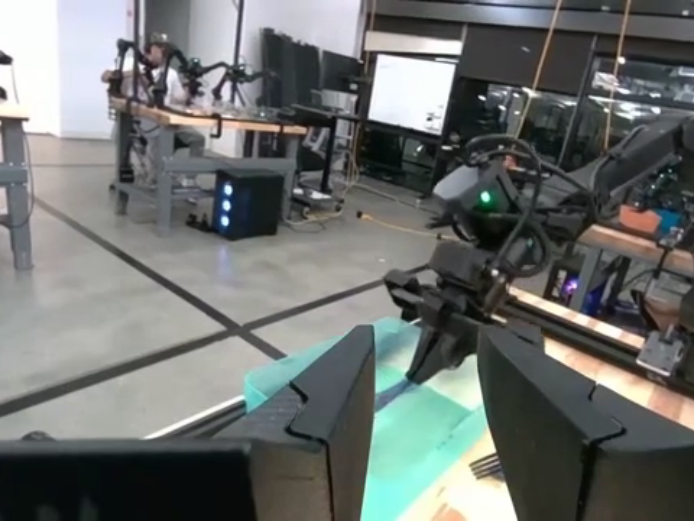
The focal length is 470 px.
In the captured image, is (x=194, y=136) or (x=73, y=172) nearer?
(x=194, y=136)

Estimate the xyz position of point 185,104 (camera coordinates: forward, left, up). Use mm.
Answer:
(3024, 1004, 977)

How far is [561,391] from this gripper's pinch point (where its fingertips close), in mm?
41

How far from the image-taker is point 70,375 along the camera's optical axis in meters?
1.689

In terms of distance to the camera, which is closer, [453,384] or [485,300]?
[485,300]

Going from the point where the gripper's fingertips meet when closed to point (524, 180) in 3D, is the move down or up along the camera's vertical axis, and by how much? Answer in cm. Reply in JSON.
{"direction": "up", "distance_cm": 11.0}

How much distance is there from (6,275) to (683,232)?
302.7 centimetres

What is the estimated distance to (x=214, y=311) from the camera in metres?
2.267

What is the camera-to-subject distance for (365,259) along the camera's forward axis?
10.654 feet

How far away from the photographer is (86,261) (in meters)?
2.599

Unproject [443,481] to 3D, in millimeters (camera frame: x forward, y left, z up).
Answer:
(449, -95, -216)

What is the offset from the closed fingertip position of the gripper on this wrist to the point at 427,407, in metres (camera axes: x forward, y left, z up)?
(0.445, -0.078, -0.156)

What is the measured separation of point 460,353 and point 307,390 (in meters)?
0.437

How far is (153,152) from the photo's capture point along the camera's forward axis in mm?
3150

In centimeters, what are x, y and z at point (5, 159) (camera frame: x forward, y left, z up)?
(219.5, 151.7, 44.8)

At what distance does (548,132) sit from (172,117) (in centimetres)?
317.7

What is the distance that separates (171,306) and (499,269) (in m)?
2.050

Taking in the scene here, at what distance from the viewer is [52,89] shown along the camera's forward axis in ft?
15.134

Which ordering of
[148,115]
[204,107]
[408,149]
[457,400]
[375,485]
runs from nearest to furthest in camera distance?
1. [375,485]
2. [457,400]
3. [148,115]
4. [204,107]
5. [408,149]

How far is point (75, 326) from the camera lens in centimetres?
199.3

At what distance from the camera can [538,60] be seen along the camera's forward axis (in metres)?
4.100

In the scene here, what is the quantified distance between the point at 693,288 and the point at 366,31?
5.034 m

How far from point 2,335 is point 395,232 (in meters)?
2.783

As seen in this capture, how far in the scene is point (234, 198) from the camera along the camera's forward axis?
10.479 feet

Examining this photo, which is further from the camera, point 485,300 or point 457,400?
point 457,400

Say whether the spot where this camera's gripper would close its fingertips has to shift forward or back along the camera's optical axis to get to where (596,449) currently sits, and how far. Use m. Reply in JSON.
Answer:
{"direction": "back", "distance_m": 0.053}

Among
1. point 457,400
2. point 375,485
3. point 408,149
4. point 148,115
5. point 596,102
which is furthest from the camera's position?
point 408,149
